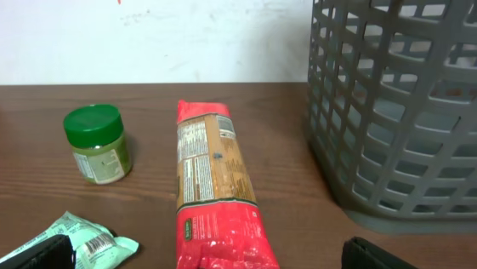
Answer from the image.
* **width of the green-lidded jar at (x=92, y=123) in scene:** 0.060 m
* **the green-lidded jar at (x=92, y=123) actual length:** 0.099 m
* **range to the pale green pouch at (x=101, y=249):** 0.240 m
